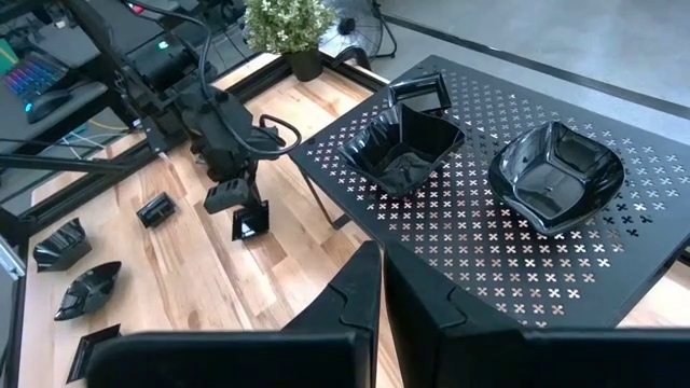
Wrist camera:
how far away is the surface at (321,23) from the camera in this shot
Answer: 26.7 inches
From the camera's point of view, is the surface at (658,81) or the surface at (132,237) farther away?
Answer: The surface at (658,81)
please estimate depth for the surface at (373,124)
Answer: 13.6 inches
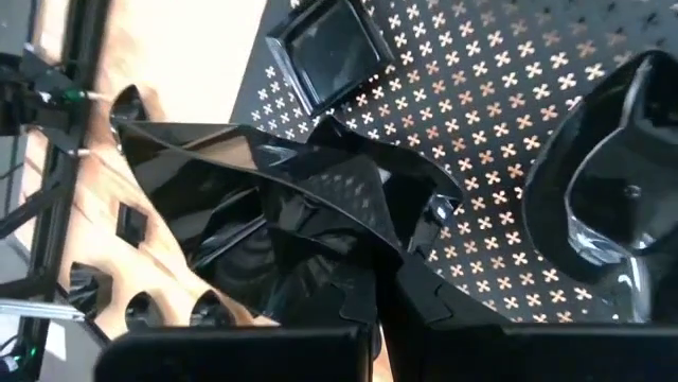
how far away is the surface at (594,249) from the camera in this shot
Answer: 5.9 inches
From the camera's point of view, is the surface at (547,91) or the surface at (546,162) farther away?
Answer: The surface at (547,91)
please estimate depth for the surface at (523,66)
Answer: 6.7 inches
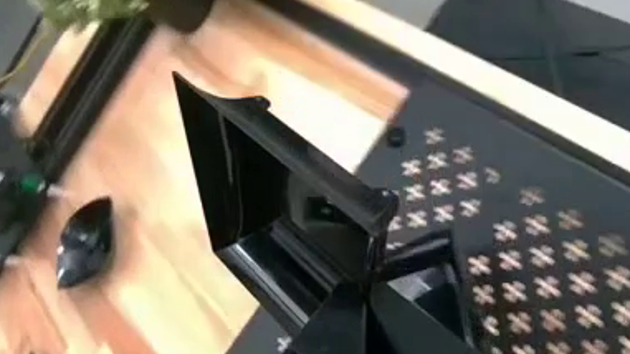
how far away is the surface at (525,19) from the camera in this shot
Answer: 29.7 inches
From the camera's point of view, is the surface at (263,248) or the surface at (209,339) farther away?
Answer: The surface at (209,339)
please estimate depth for the surface at (607,12)
Answer: 46.8 inches
